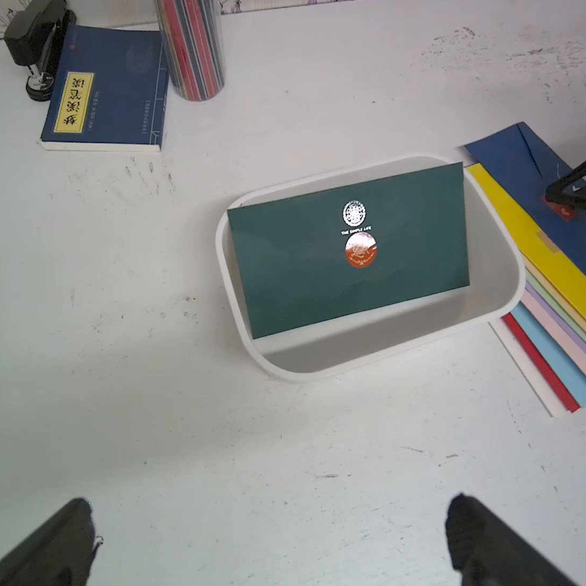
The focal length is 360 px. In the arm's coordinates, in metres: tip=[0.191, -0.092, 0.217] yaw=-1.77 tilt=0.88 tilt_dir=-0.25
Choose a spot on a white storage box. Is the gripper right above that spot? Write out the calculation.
White storage box: at (307, 353)
Where the gripper would land: (264, 490)
Error right in the image ~ 0.038 m
Error up in the image ~ 0.106 m
Image right, in the arm's axes = (cos(yaw), sin(yaw)) = (cos(-1.77), sin(-1.77)) = (-0.198, -0.980)
Image up, in the arm's axes = (-sin(yaw), cos(yaw)) = (0.980, -0.198)
Move = error right * image right + error up * image up = 0.038 * (-0.198, -0.980) + 0.106 * (0.980, -0.198) = (0.096, -0.058) m
New position = tip + move = (0.191, -0.092) + (0.096, -0.058) = (0.287, -0.150) m
Length of the move = sqrt(0.096**2 + (-0.058)**2) = 0.112 m
Lined up (within 0.02 m)? 0.112 >= 0.02, so no
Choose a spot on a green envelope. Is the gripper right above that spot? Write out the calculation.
Green envelope: at (361, 246)
Where the gripper would land: (264, 490)
Error right in the image ~ 0.078 m
Error up in the image ~ 0.178 m
Image right, in the arm's axes = (cos(yaw), sin(yaw)) = (cos(-1.77), sin(-1.77)) = (-0.198, -0.980)
Image up, in the arm's axes = (-sin(yaw), cos(yaw)) = (0.980, -0.198)
Move = error right * image right + error up * image up = 0.078 * (-0.198, -0.980) + 0.178 * (0.980, -0.198) = (0.159, -0.112) m
New position = tip + move = (0.191, -0.092) + (0.159, -0.112) = (0.350, -0.204) m
Length of the move = sqrt(0.159**2 + (-0.112)**2) = 0.194 m
Lined up (within 0.02 m)? 0.194 >= 0.02, so no
